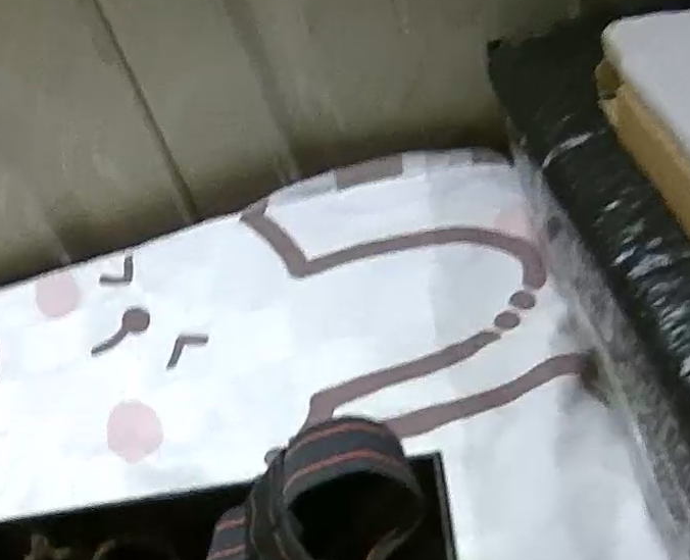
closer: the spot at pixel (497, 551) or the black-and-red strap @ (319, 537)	the black-and-red strap @ (319, 537)
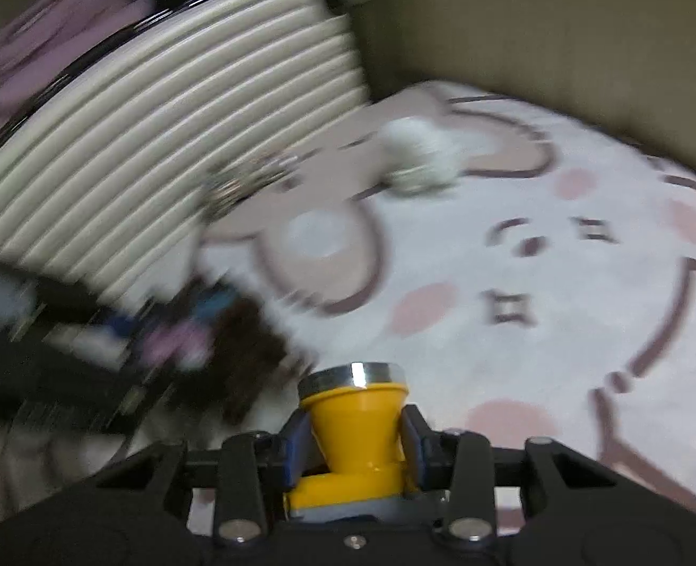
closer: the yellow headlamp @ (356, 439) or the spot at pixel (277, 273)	the yellow headlamp @ (356, 439)
